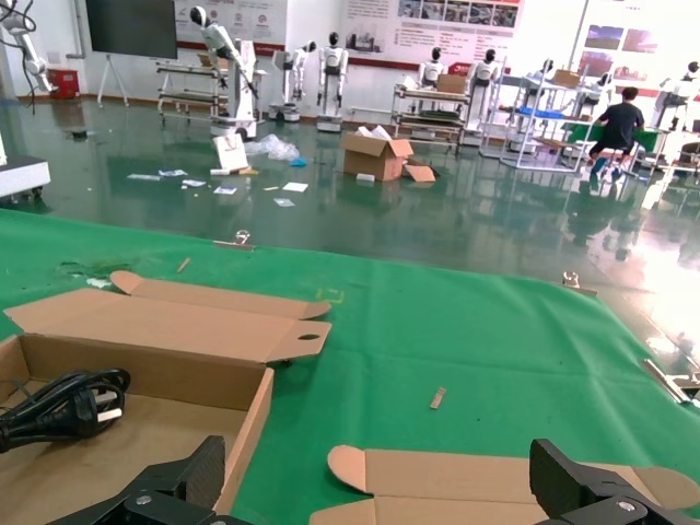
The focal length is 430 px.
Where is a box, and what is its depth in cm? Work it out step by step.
Position in the image: (377, 158)
Edges: (344, 155), (402, 161)
Apparent size = √((402 − 344)² + (161 − 155)²) = 58 px
Actual size ≈ 55.6 cm
Depth = focal length × actual size ÷ apparent size = 430 × 55.6 ÷ 58 = 412.2 cm
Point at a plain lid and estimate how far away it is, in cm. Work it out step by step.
Position in the image: (151, 289)
Edges: (112, 281), (324, 313)
Apparent size = √((324 − 112)² + (313 − 281)²) = 214 px
Actual size ≈ 28.9 cm
Depth = focal length × actual size ÷ apparent size = 430 × 28.9 ÷ 214 = 58.1 cm
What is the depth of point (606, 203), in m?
4.08
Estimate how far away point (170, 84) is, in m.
5.90
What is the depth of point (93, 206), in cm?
294.9
